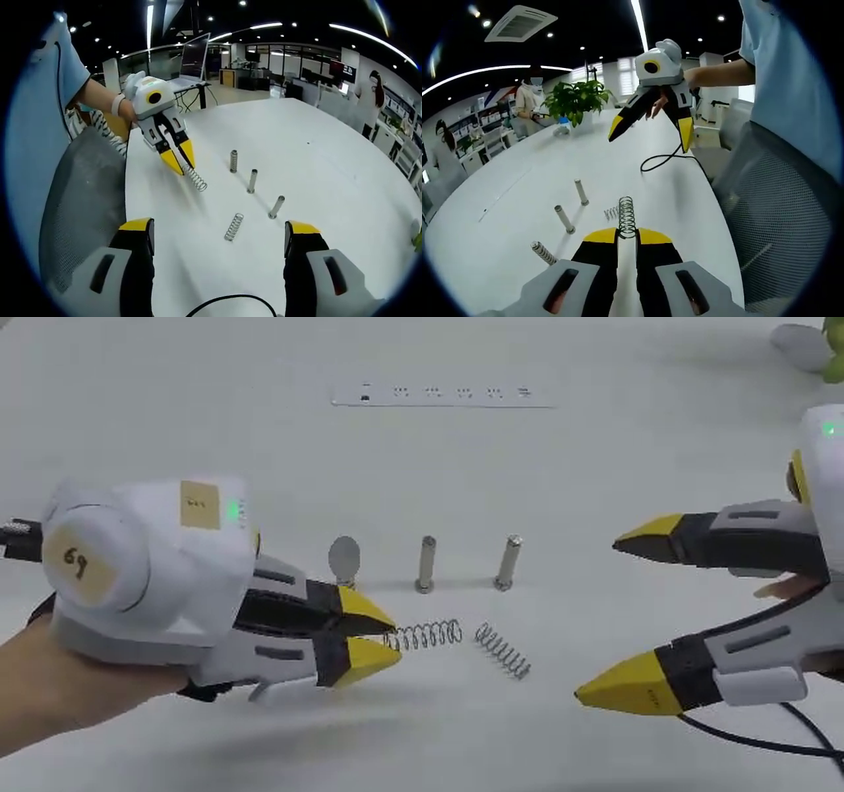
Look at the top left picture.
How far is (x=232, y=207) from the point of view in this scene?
25.9 centimetres

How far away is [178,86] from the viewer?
0.562m

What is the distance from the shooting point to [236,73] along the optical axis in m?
4.100

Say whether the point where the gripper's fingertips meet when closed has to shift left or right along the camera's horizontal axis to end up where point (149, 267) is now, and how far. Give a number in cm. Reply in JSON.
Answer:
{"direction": "left", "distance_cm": 4.8}

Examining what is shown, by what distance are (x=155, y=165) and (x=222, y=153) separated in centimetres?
19.0

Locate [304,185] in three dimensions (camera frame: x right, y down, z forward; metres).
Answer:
(0.210, 0.059, 0.285)

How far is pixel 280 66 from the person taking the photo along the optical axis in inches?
168.25

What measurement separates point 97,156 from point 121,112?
14.5 centimetres

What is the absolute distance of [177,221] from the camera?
0.775 feet

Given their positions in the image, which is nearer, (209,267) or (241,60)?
(209,267)

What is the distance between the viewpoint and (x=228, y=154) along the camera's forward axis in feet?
1.260

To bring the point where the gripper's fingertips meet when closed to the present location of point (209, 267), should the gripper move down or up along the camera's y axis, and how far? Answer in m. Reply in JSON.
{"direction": "down", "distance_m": 0.103}

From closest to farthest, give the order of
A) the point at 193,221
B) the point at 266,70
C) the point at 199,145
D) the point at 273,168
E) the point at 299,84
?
1. the point at 193,221
2. the point at 273,168
3. the point at 199,145
4. the point at 299,84
5. the point at 266,70

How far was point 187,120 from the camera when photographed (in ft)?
1.907

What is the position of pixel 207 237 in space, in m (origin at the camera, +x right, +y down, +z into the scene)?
(-0.016, 0.130, 0.213)

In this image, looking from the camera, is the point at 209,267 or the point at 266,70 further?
the point at 266,70

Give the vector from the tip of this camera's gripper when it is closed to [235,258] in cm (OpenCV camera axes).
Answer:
(2.6, 9.2, 5.6)

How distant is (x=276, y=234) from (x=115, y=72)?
6.778 meters

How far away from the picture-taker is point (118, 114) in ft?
0.835

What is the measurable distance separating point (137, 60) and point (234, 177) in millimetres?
6447

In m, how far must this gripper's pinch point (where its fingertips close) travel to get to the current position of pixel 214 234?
0.112

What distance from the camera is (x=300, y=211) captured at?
0.235 m

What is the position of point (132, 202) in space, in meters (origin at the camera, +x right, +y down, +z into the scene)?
(-0.192, 0.093, 0.265)

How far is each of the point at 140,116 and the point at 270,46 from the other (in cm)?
649.1

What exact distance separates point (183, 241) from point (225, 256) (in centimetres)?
7.5

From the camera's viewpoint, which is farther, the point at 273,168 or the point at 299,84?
the point at 299,84

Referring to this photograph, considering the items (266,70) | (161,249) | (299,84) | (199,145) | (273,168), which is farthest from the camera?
(266,70)
